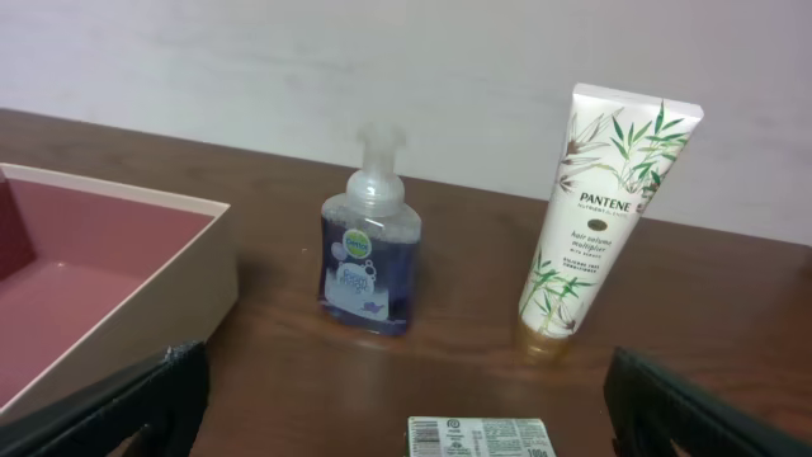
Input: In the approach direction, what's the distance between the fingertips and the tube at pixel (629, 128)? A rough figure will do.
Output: Approx. 7 inches.
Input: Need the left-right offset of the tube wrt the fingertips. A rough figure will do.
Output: Right 5 inches.
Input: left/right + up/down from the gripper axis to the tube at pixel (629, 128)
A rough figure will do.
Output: Right 5 inches, up 1 inch.
